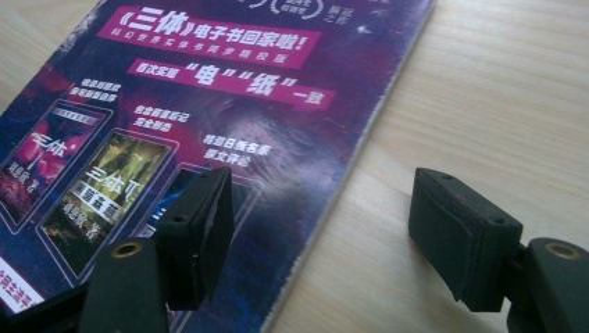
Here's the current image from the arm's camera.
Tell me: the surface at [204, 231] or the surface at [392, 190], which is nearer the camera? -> surface at [204, 231]
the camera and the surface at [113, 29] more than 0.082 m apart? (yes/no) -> Yes
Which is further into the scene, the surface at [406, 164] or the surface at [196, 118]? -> surface at [196, 118]
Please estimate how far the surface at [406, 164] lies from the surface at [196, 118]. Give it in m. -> 0.094
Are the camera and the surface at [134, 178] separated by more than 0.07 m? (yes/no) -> Yes
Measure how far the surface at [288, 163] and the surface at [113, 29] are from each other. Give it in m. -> 0.144
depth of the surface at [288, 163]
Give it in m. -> 0.121
